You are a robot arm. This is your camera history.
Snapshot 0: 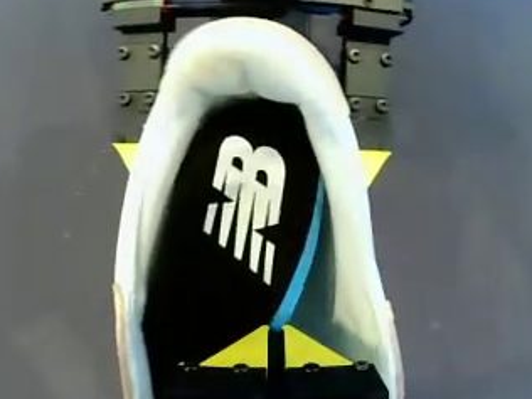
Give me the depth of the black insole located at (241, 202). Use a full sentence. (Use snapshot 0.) Measured from the camera, the black insole located at (241, 202) is 0.118 metres away.
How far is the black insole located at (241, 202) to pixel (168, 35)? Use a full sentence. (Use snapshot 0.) The real-world distance between the black insole located at (241, 202) and pixel (168, 35) is approximately 0.095 metres.
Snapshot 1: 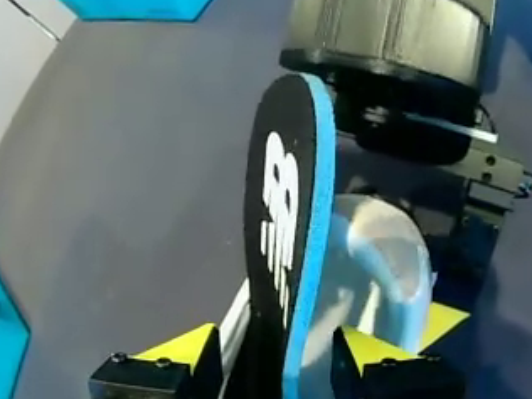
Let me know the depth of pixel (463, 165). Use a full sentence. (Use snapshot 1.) Relative to the camera, pixel (463, 165) sits at a depth of 0.127 metres.
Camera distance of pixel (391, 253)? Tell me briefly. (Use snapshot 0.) The scene depth at pixel (391, 253) is 0.198 metres.
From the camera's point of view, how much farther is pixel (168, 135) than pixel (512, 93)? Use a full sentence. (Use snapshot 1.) Behind pixel (512, 93), at a greater camera distance, sits pixel (168, 135), by 0.110 metres.
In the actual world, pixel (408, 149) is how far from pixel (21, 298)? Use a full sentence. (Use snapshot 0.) Measured point to point, pixel (408, 149) and pixel (21, 298) are 0.267 metres apart.
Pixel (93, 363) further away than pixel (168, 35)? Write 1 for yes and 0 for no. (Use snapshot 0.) 1
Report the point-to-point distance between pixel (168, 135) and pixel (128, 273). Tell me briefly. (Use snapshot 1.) The distance separating pixel (168, 135) and pixel (128, 273) is roughly 0.133 metres.
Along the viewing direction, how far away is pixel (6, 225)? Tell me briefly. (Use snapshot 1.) The z-distance from the camera to pixel (6, 225) is 0.405 metres.
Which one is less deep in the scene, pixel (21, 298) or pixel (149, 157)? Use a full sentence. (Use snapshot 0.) In the depth comparison of pixel (21, 298) and pixel (149, 157), the closer one is pixel (149, 157).
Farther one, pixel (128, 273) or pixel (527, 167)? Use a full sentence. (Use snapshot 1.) Comparing how far pixel (128, 273) and pixel (527, 167) are from the camera, the farther is pixel (128, 273).
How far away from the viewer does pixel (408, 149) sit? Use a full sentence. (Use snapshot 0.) From where the picture was taken, pixel (408, 149) is about 0.209 metres away.
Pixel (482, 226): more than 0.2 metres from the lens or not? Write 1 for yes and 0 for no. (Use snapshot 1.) 0
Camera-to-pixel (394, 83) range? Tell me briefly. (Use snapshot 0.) The scene depth at pixel (394, 83) is 0.216 metres.
